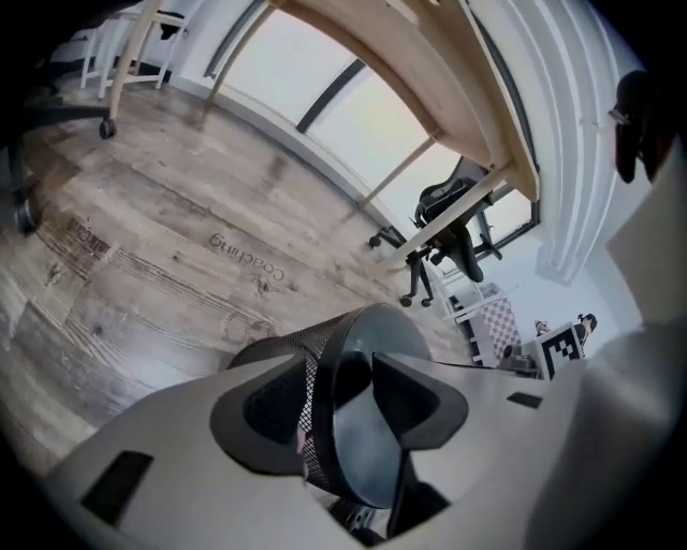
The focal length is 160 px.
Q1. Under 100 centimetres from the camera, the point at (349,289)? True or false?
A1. True

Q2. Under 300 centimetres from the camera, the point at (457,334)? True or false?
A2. True

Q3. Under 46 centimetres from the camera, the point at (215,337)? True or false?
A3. True

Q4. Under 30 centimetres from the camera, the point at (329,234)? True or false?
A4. False

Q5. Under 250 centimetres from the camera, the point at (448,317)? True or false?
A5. True

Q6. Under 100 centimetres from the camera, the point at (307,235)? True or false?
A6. True

